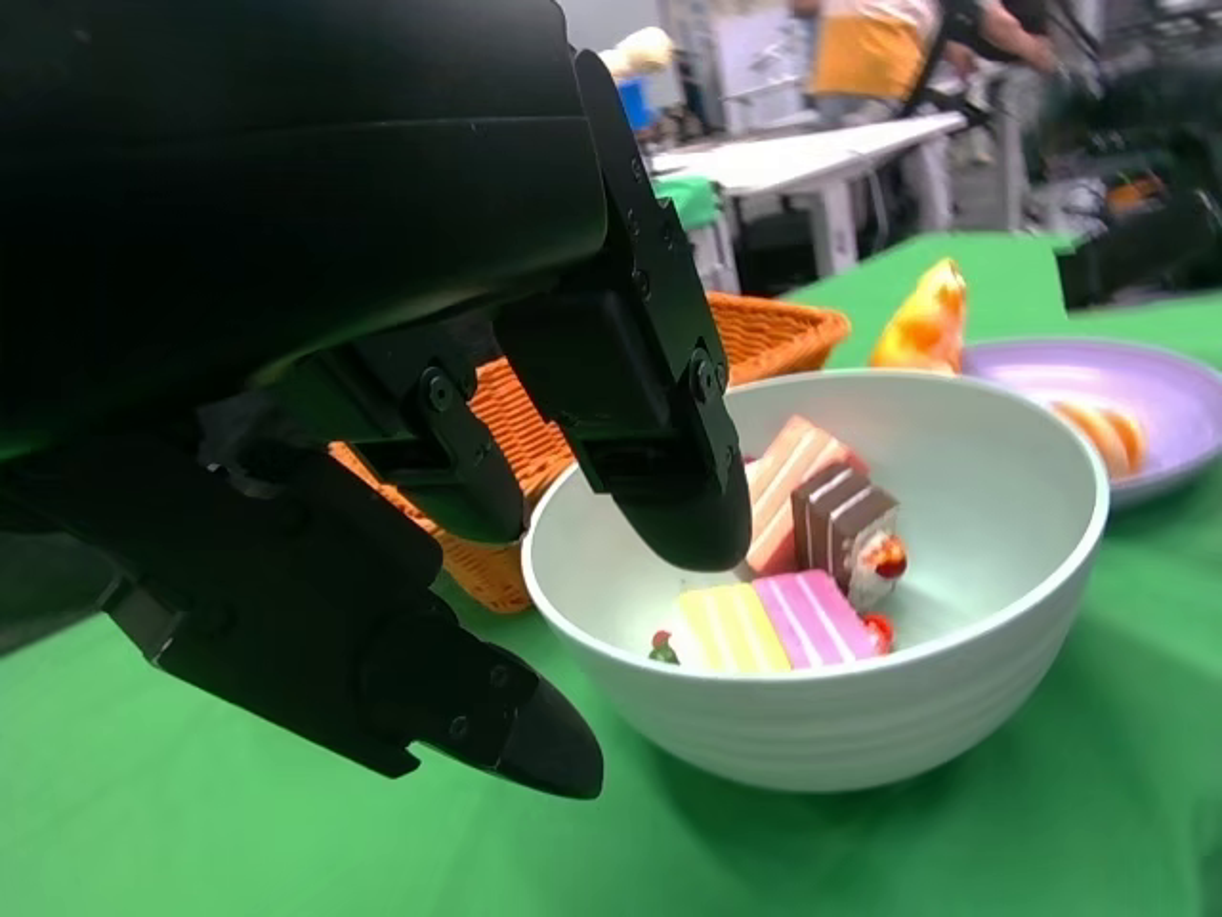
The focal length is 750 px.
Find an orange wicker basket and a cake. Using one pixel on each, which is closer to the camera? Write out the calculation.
Orange wicker basket: at (760, 333), depth ≈ 49.9 cm
Cake: at (846, 516), depth ≈ 28.5 cm
Comparison: 28.5 < 49.9
Closer to the camera: cake
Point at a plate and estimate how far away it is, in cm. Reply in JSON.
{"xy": [1169, 390], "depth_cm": 41.2}
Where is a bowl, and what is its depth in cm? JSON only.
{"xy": [999, 488], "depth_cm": 29.4}
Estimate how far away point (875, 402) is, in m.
0.331
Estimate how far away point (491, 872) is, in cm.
27.0
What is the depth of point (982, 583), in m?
0.299
